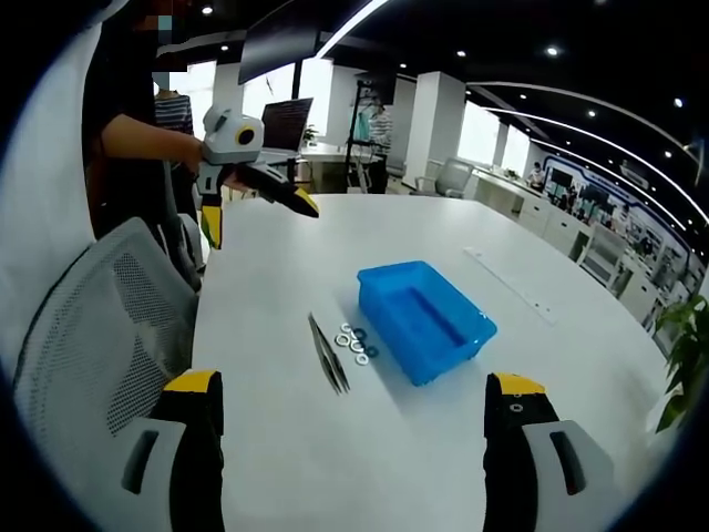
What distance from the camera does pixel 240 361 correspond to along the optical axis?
229 millimetres

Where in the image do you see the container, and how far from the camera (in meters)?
(424, 318), 0.325 meters

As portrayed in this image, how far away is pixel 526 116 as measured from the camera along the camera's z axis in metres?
3.606

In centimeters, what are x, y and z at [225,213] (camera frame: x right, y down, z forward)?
(-37.6, -16.5, 58.4)

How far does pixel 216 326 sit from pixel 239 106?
14.546 ft

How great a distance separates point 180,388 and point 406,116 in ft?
16.934

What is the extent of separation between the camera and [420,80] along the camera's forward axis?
3255 millimetres

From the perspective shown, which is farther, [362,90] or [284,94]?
[284,94]

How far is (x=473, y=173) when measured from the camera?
9.041ft

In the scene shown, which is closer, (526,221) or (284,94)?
(526,221)

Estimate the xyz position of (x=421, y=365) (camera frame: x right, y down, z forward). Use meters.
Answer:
(0.066, 0.096, 0.217)

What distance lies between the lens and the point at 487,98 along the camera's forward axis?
3.490m

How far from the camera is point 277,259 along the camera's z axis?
0.415 meters

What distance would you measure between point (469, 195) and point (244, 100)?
400.6cm

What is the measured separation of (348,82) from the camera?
3.368 metres

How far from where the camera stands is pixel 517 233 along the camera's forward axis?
779mm

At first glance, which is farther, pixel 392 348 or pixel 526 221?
pixel 526 221

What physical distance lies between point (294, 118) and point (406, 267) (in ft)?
2.550
